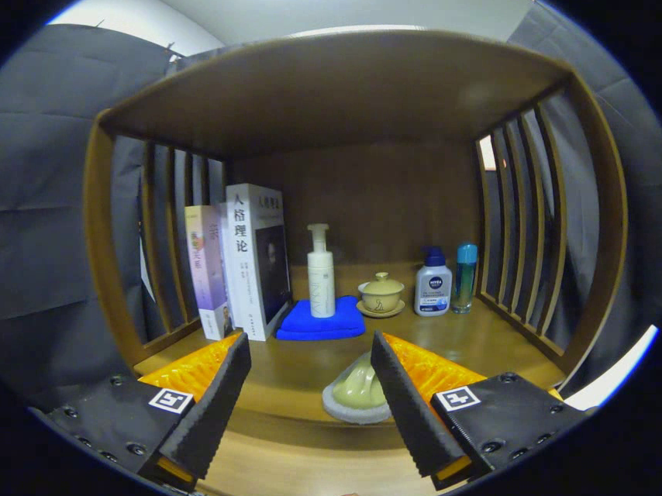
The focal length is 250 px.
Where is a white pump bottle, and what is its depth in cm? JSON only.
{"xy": [320, 256], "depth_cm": 41.3}
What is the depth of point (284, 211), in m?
0.522
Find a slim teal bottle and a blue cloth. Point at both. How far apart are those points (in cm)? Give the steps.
Slim teal bottle: pixel (461, 297), depth ≈ 38.6 cm
Blue cloth: pixel (303, 328), depth ≈ 36.5 cm
Offset in the image plane ≈ 28.0 cm
Depth offset = 38.6 − 36.5 = 2.1 cm
Straight-line distance = √(offset in the image plane² + depth offset²) = √(28.0² + 2.1²) = 28.1 cm
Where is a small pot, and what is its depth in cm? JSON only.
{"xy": [382, 291], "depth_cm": 40.4}
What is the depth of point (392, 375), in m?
0.098
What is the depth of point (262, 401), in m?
0.215
